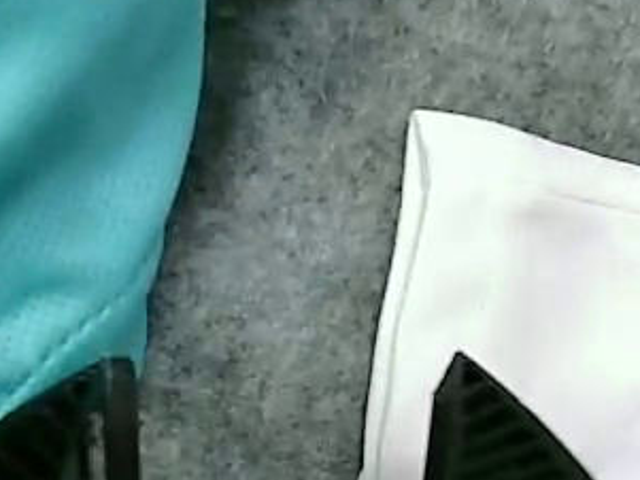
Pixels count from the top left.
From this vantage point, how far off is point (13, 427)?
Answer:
11.0 cm.
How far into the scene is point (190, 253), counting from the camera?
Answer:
15.1 cm.
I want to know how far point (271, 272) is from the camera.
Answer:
15.6 cm.
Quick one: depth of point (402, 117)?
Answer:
16.3 cm.
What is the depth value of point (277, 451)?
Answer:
15.6 cm.
